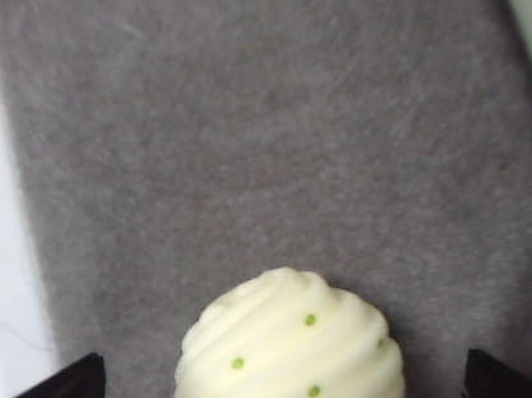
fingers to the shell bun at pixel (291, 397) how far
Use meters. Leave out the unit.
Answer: 0.010
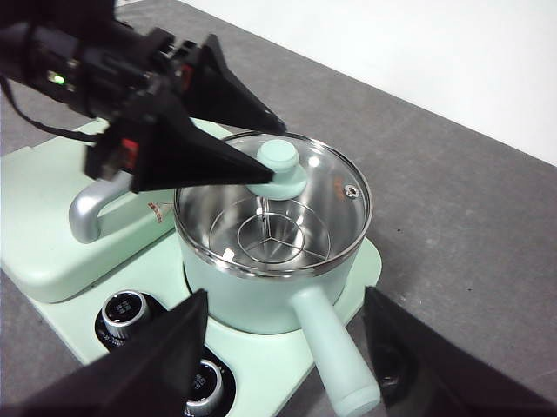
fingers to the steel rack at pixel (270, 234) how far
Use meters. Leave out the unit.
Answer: 0.232
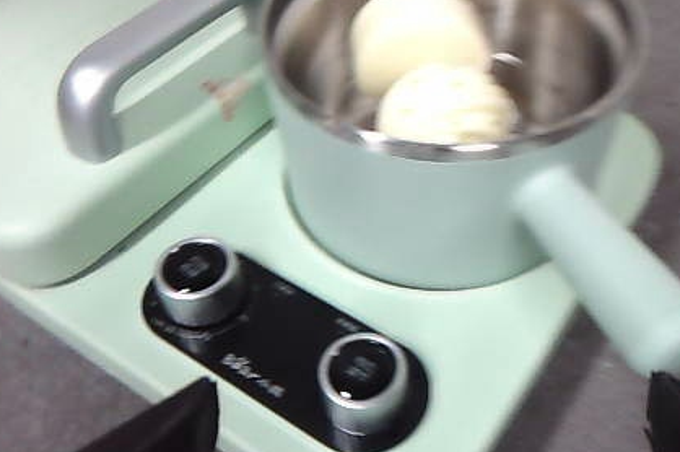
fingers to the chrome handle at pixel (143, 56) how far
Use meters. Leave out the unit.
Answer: 0.247
